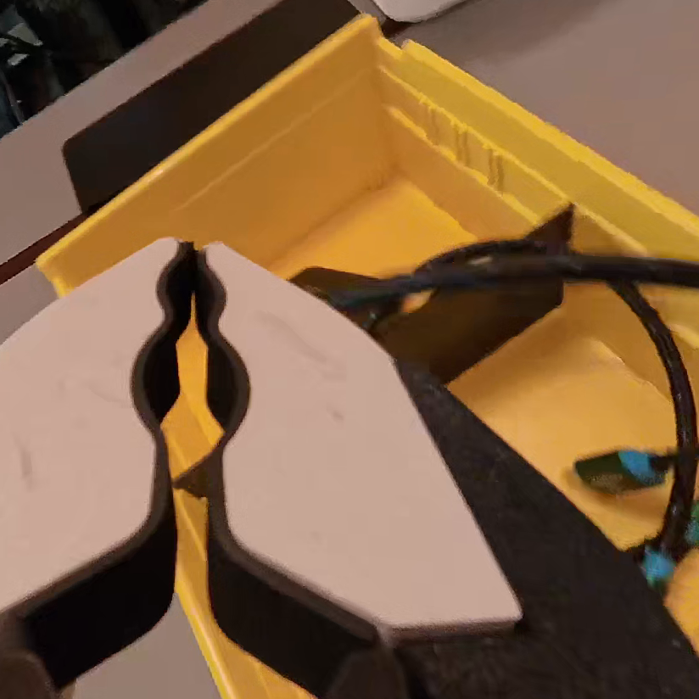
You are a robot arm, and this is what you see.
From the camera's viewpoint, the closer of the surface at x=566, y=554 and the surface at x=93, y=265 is the surface at x=566, y=554.
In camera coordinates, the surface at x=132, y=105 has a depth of 53.4 cm.
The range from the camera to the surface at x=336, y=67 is 35.0 cm.
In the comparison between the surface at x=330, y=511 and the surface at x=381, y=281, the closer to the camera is the surface at x=330, y=511.
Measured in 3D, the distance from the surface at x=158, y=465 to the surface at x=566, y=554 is 4.3 cm.
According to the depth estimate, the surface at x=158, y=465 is 7.7 cm from the camera.
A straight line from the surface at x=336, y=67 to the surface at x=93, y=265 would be 16.4 cm long.
